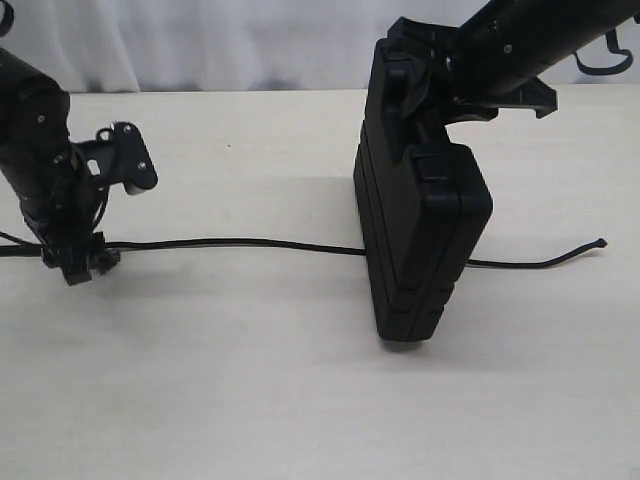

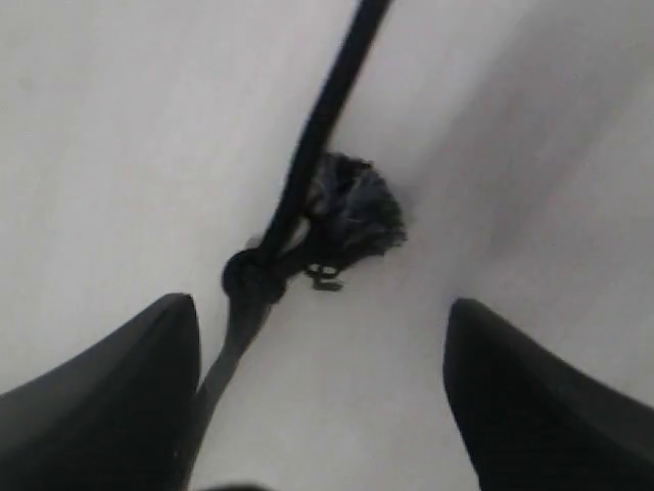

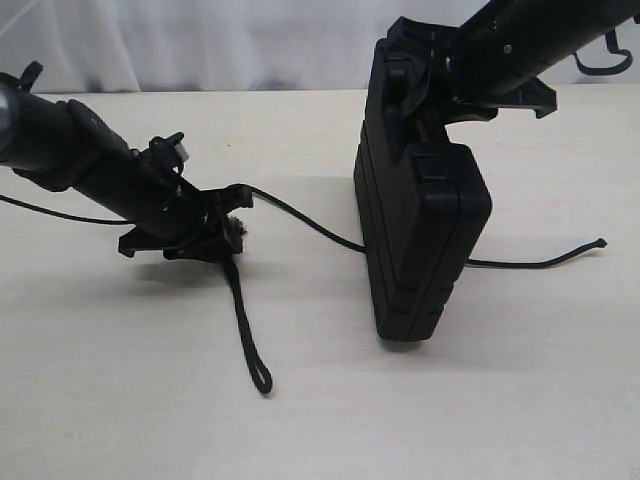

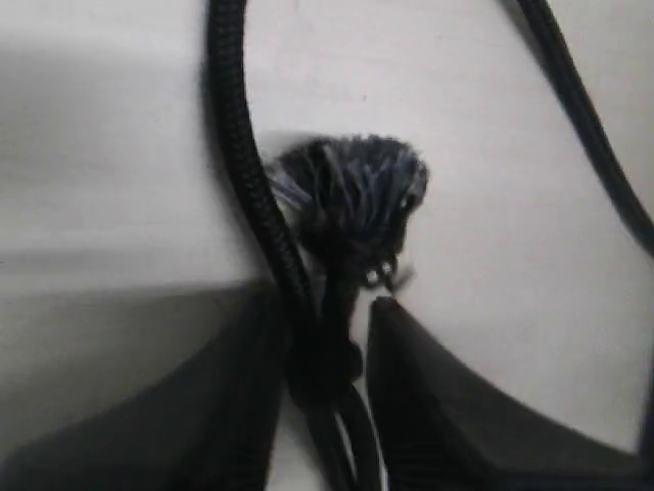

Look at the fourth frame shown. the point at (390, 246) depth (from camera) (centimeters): 12
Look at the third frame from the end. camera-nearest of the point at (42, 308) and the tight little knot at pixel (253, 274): tight little knot at pixel (253, 274)
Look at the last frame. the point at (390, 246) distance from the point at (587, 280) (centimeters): 11
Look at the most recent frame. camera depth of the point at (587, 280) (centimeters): 19
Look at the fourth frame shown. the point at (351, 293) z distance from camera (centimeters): 12
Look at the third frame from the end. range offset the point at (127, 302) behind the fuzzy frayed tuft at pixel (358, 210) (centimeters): 5
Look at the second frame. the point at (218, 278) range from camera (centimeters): 20
